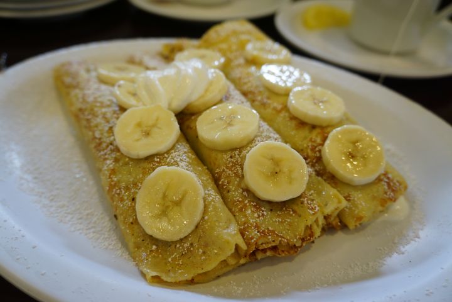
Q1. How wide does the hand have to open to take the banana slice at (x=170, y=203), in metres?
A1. 0.031 meters

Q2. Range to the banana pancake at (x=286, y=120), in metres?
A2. 0.277 meters

